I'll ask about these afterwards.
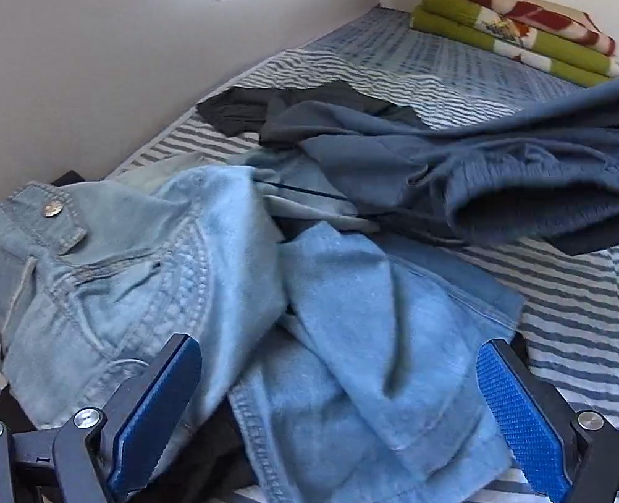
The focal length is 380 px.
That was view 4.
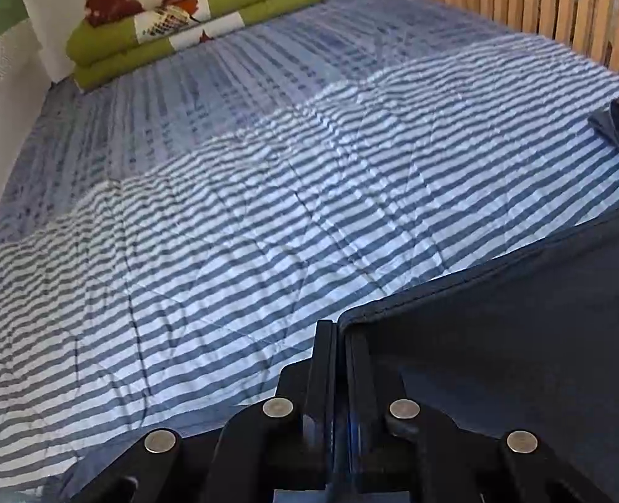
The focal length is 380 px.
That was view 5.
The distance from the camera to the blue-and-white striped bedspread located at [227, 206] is 57.2 centimeters.
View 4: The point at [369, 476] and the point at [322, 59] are 93.4 centimeters apart.
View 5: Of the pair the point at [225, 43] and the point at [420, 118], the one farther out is the point at [225, 43].
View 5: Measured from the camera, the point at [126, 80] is 108.2 centimeters away.
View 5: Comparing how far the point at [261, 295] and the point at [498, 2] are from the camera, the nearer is the point at [261, 295].
